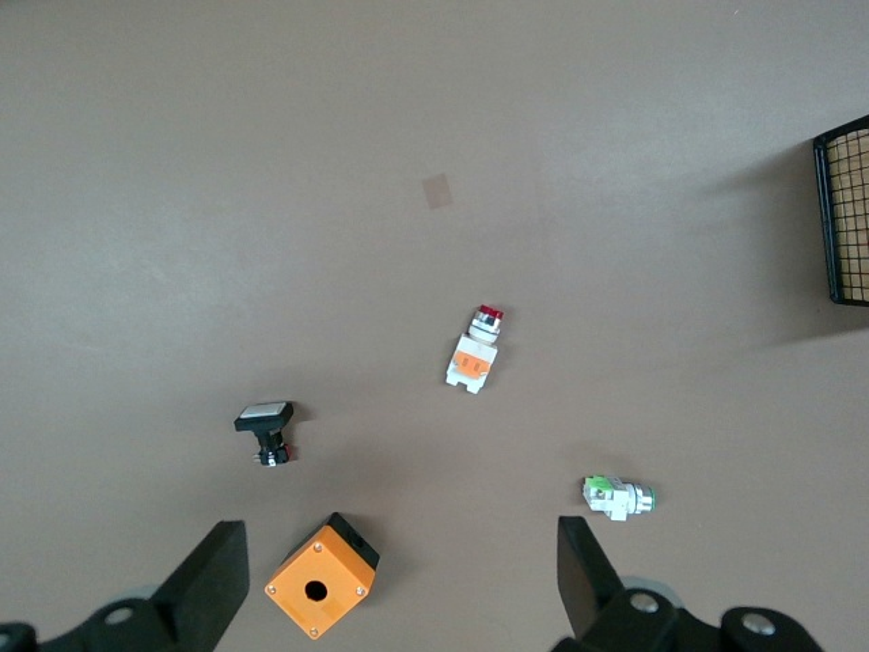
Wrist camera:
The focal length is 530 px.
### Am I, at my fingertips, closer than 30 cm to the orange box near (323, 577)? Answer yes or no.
No

